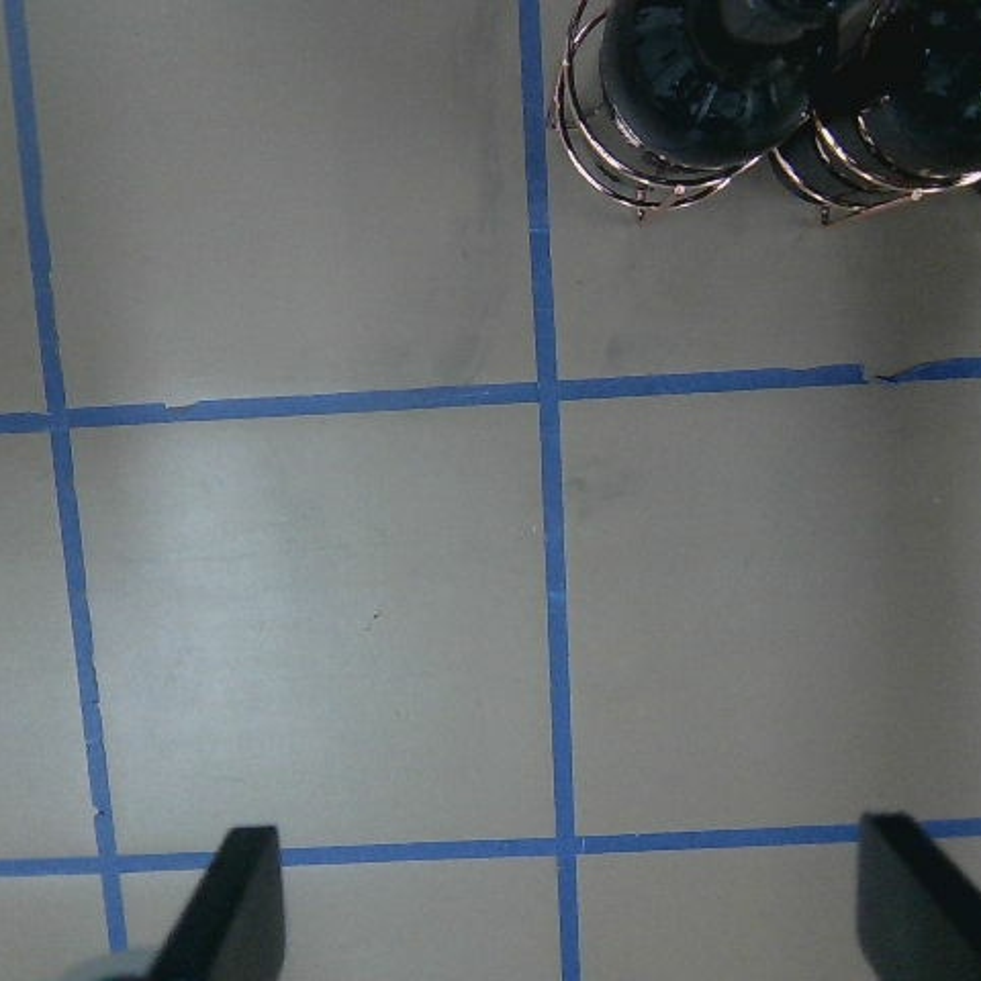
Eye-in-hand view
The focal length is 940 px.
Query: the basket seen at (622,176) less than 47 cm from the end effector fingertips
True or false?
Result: true
